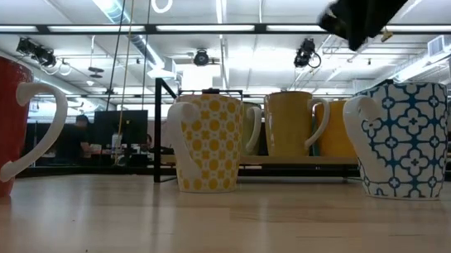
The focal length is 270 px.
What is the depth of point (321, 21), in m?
0.381
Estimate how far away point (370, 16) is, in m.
0.276
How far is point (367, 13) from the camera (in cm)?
32.3
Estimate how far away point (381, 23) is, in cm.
27.3
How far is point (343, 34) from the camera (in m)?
0.394
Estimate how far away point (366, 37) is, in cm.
30.8
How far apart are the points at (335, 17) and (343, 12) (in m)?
0.059
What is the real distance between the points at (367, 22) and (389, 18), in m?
0.046
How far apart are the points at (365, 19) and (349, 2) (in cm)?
2.7
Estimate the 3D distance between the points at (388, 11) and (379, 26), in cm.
1.8
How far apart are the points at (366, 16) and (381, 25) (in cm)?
5.6
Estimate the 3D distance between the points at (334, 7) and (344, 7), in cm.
1.7
